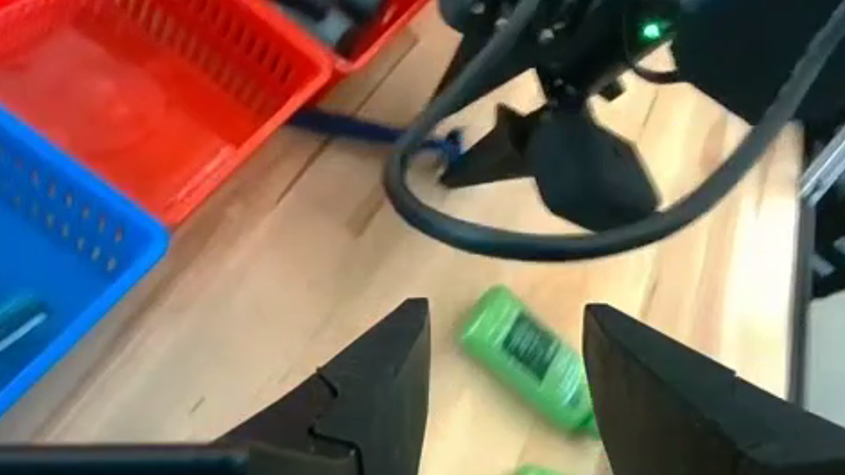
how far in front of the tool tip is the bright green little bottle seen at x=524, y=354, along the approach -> 163 millimetres
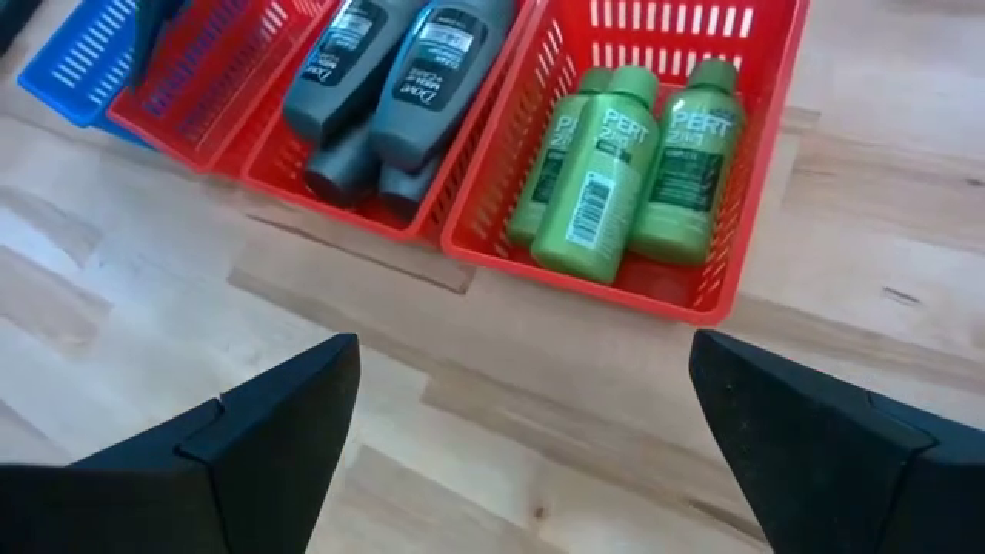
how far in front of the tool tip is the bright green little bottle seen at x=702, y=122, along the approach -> 149 millimetres
